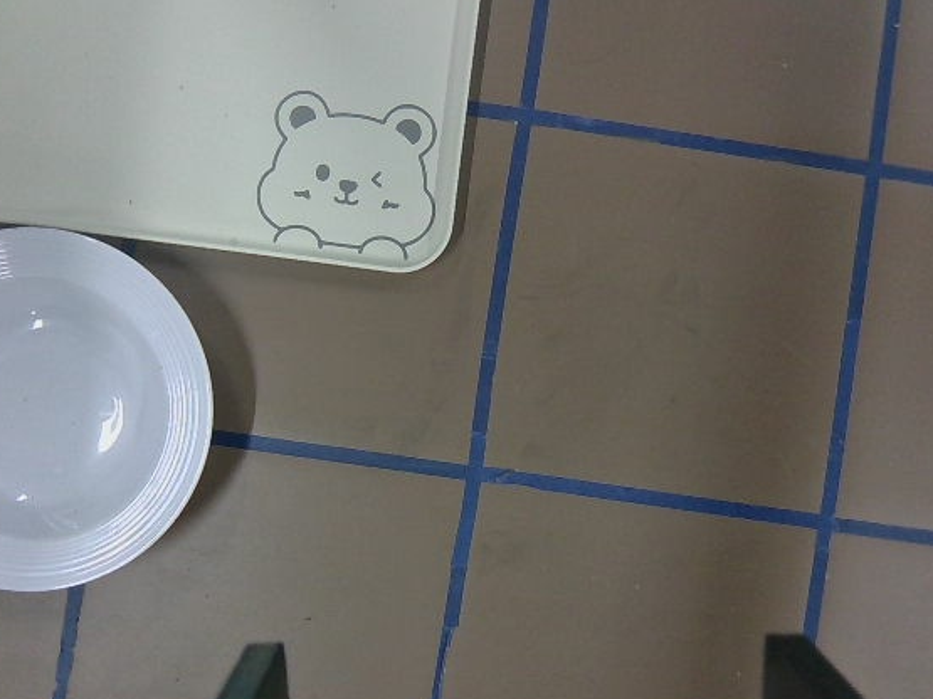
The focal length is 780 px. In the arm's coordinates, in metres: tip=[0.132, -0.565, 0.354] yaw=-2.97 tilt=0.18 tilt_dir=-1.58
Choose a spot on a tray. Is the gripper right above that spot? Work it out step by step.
Tray: at (269, 113)
Spot straight below the gripper: (466, 498)
Gap right in the picture ≈ -0.122 m
Gap up in the picture ≈ 0.254 m
Picture right, in the arm's axes = (cos(yaw), sin(yaw)) = (cos(-2.97), sin(-2.97)) = (-0.985, -0.171)
Picture up, in the arm's axes = (-sin(yaw), cos(yaw)) = (0.171, -0.985)
Move = gap right × picture right + gap up × picture up = -0.122 × (-0.985, -0.171) + 0.254 × (0.171, -0.985) = (0.164, -0.229) m
Target = tip + move = (0.132, -0.565) + (0.164, -0.229) = (0.296, -0.794) m
Distance to move = √(0.164² + (-0.229)²) = 0.282 m
Lined up (within 0.02 m)? 0.282 ≥ 0.02, so no
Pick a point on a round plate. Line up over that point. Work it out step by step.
Round plate: at (68, 387)
Spot straight below the gripper: (466, 498)
Gap right in the picture ≈ -0.256 m
Gap up in the picture ≈ 0.079 m
Picture right, in the arm's axes = (cos(yaw), sin(yaw)) = (cos(-2.97), sin(-2.97)) = (-0.985, -0.171)
Picture up, in the arm's axes = (-sin(yaw), cos(yaw)) = (0.171, -0.985)
Move = gap right × picture right + gap up × picture up = -0.256 × (-0.985, -0.171) + 0.079 × (0.171, -0.985) = (0.266, -0.034) m
Target = tip + move = (0.132, -0.565) + (0.266, -0.034) = (0.398, -0.599) m
Distance to move = √(0.266² + (-0.034)²) = 0.268 m
Already lined up (within 0.02 m)? 0.268 ≥ 0.02, so no
